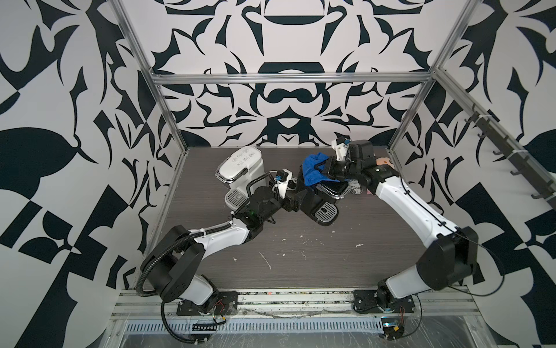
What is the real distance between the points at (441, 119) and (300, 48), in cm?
64.6
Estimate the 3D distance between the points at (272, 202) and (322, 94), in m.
0.63
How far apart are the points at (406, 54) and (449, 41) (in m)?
0.14
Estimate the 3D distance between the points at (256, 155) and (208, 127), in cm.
43.4
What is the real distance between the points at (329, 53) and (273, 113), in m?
0.37
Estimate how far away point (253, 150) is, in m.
0.90
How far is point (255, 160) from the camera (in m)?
0.86
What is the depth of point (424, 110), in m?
1.00
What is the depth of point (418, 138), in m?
1.05
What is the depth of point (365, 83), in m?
0.98
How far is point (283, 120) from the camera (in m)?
1.13
